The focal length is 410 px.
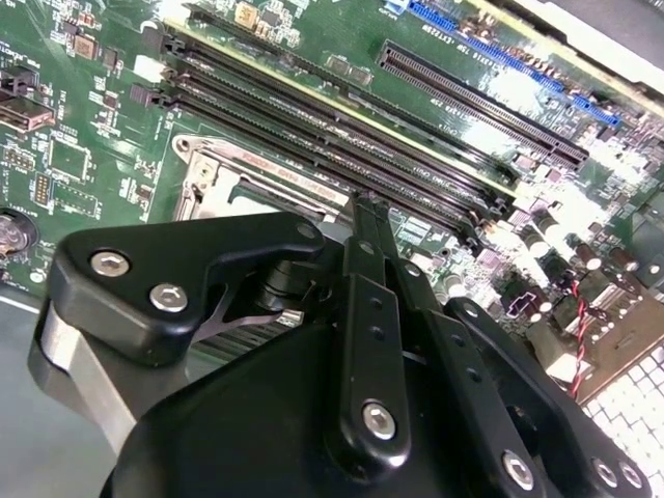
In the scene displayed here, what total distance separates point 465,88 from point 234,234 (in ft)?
0.338

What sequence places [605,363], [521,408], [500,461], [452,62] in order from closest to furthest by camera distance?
[500,461] < [521,408] < [452,62] < [605,363]

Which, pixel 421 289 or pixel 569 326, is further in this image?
pixel 569 326

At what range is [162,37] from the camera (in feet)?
0.442

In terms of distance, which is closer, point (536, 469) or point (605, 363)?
point (536, 469)

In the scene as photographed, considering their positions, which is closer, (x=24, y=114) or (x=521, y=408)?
(x=521, y=408)

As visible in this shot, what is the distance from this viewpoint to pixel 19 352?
19.7cm

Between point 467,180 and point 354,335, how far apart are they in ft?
0.374

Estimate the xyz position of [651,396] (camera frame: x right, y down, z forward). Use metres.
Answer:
(0.129, 0.061, 0.164)

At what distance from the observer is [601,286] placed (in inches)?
7.23

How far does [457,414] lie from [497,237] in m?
0.108

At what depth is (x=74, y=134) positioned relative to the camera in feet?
0.567

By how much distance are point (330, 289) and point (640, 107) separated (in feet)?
0.281

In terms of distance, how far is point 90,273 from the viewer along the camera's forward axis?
69 millimetres

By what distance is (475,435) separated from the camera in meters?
0.069

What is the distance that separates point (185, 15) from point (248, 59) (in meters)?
0.026

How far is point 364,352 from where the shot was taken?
76mm

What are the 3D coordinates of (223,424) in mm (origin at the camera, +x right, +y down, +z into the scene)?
(-16, 26, 60)

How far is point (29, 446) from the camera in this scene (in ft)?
0.555

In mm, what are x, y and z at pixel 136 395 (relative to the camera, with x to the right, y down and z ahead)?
(-32, 24, 66)

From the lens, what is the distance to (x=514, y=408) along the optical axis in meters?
0.098

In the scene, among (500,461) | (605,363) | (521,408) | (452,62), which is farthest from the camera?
(605,363)

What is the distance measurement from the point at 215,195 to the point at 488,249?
11.7 centimetres
